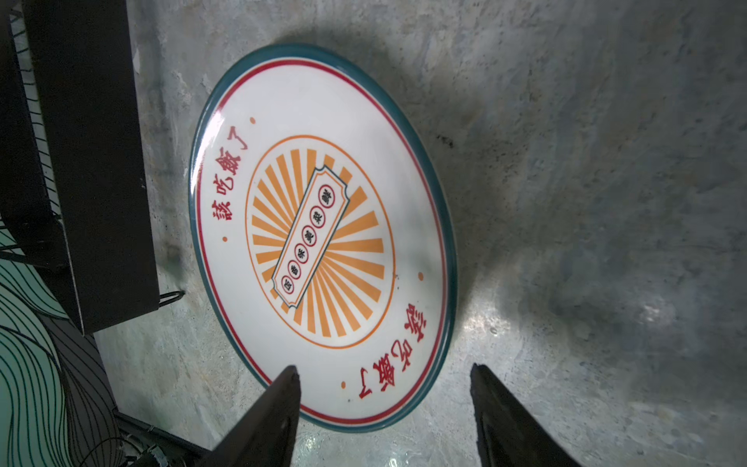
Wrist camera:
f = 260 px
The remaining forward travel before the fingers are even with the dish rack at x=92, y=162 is 131 millimeters.
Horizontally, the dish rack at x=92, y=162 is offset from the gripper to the left.
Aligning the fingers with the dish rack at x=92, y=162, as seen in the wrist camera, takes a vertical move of 43 millimeters up.
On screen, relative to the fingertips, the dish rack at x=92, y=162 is higher.
